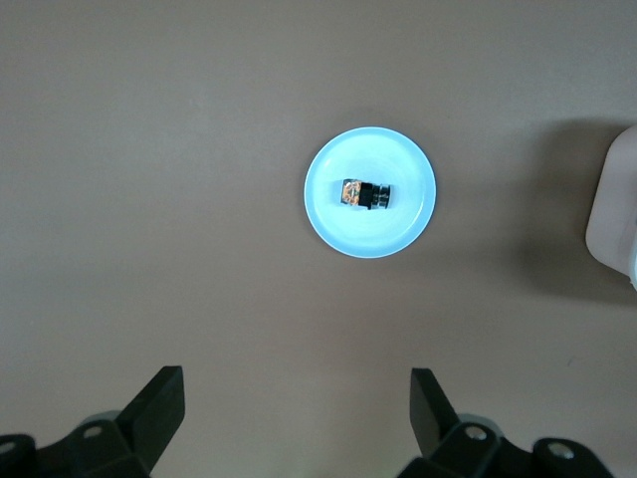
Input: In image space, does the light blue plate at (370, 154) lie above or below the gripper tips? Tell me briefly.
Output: In the image, the light blue plate at (370, 154) is above the gripper tips.
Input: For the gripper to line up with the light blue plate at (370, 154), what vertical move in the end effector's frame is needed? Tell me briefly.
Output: 15.3 centimetres up relative to the gripper axis.
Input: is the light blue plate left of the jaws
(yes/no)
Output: no
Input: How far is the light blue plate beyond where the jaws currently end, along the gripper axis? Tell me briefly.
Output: Estimated 39.8 centimetres.
